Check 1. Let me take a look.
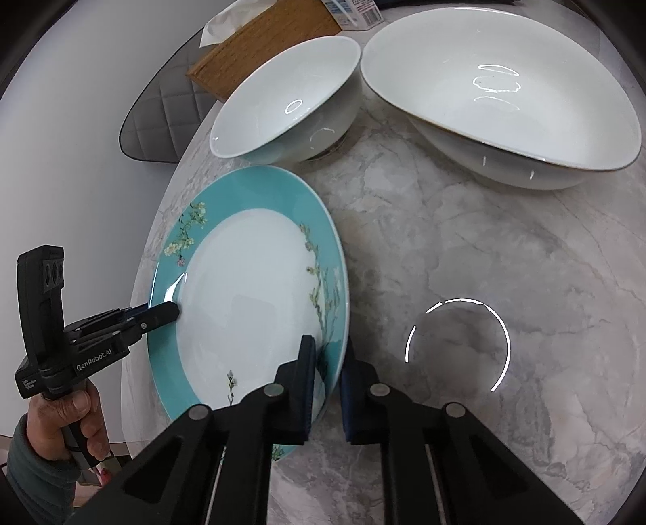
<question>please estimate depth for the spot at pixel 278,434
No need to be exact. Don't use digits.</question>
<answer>Six centimetres</answer>
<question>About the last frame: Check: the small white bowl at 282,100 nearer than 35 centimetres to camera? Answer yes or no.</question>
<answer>Yes</answer>
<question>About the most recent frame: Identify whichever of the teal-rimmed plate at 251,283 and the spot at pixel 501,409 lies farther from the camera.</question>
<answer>The teal-rimmed plate at 251,283</answer>
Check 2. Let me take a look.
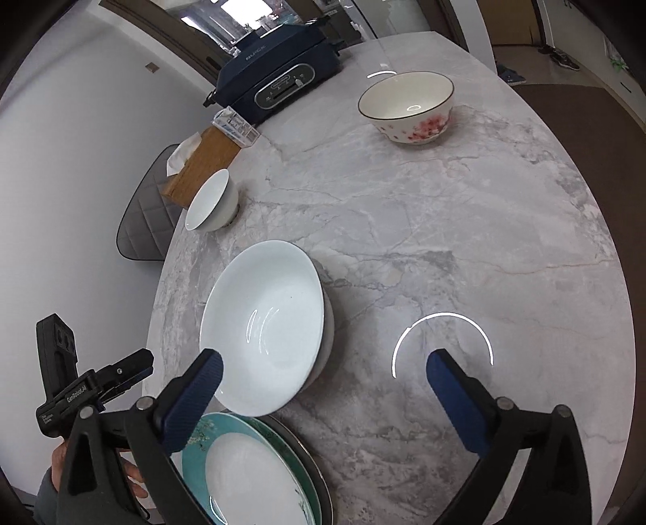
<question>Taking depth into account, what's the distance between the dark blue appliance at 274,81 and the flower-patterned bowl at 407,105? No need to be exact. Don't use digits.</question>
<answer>Thirty-four centimetres</answer>
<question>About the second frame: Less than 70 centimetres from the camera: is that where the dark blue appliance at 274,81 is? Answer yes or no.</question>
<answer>Yes</answer>
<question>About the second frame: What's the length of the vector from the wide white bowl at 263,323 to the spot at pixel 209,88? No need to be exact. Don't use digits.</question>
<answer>One hundred seventy-seven centimetres</answer>
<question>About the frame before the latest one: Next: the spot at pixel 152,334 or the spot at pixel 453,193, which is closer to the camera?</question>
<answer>The spot at pixel 453,193</answer>
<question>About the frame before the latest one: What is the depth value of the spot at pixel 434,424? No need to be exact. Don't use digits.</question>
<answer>Six centimetres</answer>
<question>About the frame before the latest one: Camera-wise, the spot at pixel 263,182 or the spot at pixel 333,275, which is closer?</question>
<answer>The spot at pixel 333,275</answer>
